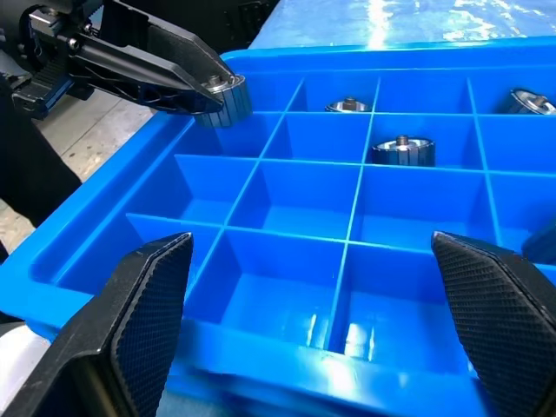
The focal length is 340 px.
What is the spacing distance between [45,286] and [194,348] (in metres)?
0.063

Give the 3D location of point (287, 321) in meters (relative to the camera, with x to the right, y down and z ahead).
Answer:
(0.006, 0.050, 0.152)

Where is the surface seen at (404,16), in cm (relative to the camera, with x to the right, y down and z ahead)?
(15.5, -23.0, 40.4)

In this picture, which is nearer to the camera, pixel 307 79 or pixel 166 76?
pixel 166 76

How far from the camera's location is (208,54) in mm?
180

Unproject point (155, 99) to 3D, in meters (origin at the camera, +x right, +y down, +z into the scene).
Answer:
(-0.057, -0.052, 0.163)

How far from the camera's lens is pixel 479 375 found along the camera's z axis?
7.9 cm

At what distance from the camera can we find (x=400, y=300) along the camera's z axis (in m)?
0.149

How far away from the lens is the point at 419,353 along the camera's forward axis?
0.132m

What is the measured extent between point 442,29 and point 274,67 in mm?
227

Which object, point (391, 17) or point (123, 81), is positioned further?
point (391, 17)

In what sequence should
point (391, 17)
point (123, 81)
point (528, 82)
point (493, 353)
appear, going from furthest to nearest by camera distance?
point (391, 17)
point (528, 82)
point (123, 81)
point (493, 353)

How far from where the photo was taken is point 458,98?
21.4 cm

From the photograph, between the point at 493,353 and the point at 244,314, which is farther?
the point at 244,314

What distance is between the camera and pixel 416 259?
130 mm

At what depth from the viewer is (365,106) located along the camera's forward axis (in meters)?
0.224

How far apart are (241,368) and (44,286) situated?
0.078m

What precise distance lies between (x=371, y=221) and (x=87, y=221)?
138 millimetres

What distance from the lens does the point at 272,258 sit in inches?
6.25

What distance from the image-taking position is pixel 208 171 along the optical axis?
0.655 ft

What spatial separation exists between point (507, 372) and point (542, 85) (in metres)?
0.197

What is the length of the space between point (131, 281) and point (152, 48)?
156 mm

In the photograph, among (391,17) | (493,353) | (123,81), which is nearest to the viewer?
(493,353)
